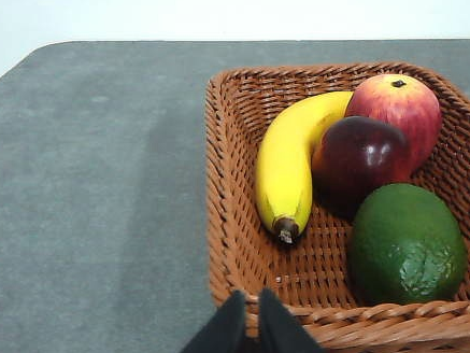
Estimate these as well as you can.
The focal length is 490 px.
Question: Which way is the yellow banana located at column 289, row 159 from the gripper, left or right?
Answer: From what I can see, right.

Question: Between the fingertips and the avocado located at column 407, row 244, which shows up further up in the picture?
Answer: In the picture, the avocado located at column 407, row 244 appears further up.

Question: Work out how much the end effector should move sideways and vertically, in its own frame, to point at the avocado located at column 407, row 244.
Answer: Aligning the claw with the avocado located at column 407, row 244 in gripper coordinates takes 7.3 centimetres to the right and 3.7 centimetres down.

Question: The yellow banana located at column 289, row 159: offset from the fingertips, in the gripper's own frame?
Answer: Go 2.3 centimetres to the right, 2.3 centimetres down and 19.7 centimetres forward.

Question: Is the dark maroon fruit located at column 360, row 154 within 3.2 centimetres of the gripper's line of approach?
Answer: no

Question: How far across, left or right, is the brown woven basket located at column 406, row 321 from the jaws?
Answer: Maybe 5.8 centimetres to the right.

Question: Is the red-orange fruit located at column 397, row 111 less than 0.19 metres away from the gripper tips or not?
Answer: no

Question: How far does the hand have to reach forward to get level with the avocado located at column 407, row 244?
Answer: Estimated 10.4 centimetres.

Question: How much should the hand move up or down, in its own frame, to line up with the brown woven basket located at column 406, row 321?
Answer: It's 4.4 centimetres down.

